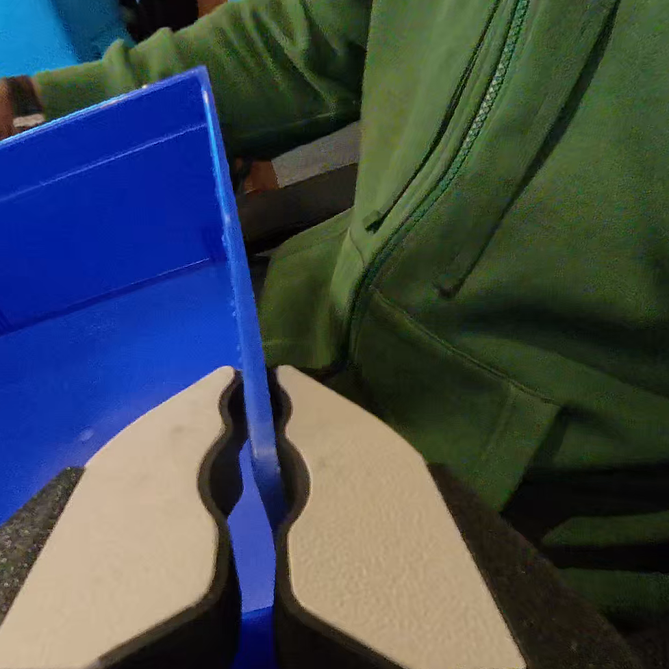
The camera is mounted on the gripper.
The extra depth of the spot at pixel (190, 65) over the green hoodie at (594, 187) is 22.1 centimetres.
The extra depth of the spot at pixel (22, 60) over the spot at pixel (441, 502) is 83.2 centimetres.
The extra depth of the spot at pixel (362, 296) over the spot at pixel (622, 171) is 9.6 centimetres.
The extra depth of the spot at pixel (417, 129) over the empty blue bin at (53, 400) is 6.3 centimetres.
In this image, the depth of the spot at pixel (245, 575) is roughly 18.2 centimetres.
The distance from the green hoodie at (594, 187) to the empty blue bin at (53, 400) is 28.1 centimetres.
The direct distance between the spot at pixel (22, 60) and the spot at pixel (190, 65) works out to 62.6 centimetres.
